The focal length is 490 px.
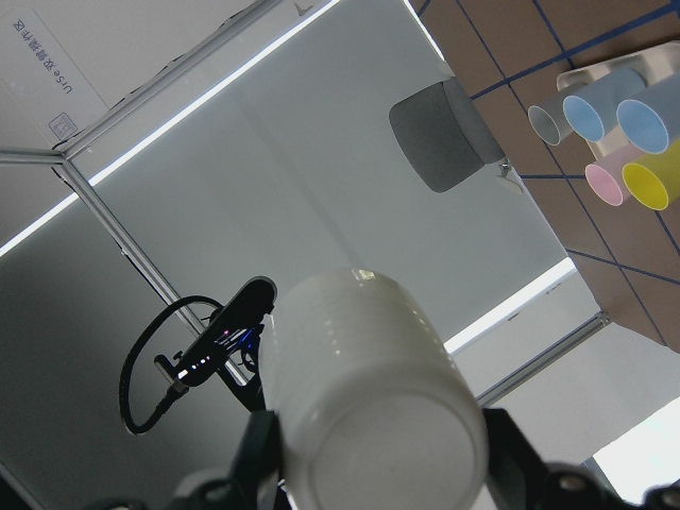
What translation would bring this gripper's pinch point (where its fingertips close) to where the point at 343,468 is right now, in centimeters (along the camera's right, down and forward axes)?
(-1.1, -0.2, -3.1)

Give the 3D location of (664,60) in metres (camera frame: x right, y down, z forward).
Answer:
(0.396, -0.240, 0.603)

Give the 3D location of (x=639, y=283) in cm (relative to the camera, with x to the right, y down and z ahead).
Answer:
(63.5, 6.0, 105.4)

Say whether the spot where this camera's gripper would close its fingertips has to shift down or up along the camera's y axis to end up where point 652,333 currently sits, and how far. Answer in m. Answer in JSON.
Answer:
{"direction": "down", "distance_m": 0.125}

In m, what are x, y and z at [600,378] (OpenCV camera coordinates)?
(1.354, 0.648, 2.583)

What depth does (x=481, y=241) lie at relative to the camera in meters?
2.40

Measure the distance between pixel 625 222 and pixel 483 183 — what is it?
1420 millimetres

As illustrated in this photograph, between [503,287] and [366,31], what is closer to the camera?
[366,31]

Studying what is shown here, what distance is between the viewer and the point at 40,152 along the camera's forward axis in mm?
1136

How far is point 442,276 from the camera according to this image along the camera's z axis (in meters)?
2.42

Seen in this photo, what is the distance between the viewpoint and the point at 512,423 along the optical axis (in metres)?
0.14

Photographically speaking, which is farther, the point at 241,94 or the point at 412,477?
the point at 241,94

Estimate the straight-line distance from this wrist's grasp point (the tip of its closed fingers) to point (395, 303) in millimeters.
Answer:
42

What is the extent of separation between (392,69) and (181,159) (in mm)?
1034

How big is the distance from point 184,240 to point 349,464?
2.30 m

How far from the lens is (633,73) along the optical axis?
2.156 feet

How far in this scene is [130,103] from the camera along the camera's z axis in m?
1.18

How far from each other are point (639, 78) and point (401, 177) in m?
1.66

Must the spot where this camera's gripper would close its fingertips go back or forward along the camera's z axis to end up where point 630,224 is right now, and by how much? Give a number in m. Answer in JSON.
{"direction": "forward", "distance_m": 0.773}

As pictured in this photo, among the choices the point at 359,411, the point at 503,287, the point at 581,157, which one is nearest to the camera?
the point at 359,411

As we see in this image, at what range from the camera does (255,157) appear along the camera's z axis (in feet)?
7.38

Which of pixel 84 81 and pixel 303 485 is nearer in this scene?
pixel 303 485

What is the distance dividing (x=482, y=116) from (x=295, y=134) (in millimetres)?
1167

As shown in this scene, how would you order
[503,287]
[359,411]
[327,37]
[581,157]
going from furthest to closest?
[503,287] → [327,37] → [581,157] → [359,411]

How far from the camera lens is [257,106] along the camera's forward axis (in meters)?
2.21

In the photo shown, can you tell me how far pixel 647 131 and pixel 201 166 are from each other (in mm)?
1937

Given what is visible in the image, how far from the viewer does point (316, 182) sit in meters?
2.29
